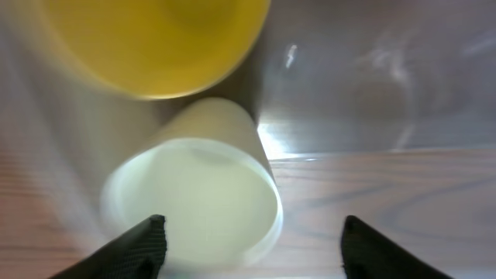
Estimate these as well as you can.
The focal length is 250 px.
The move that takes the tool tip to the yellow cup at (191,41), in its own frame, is 4 cm left, 6 cm up and 10 cm forward.
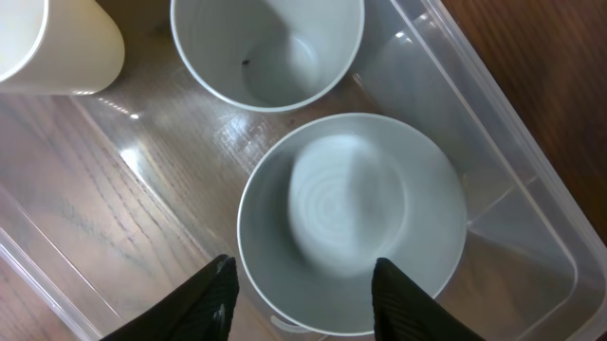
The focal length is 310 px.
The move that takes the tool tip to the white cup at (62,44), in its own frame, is 10 cm left, 7 cm up and 7 cm forward.
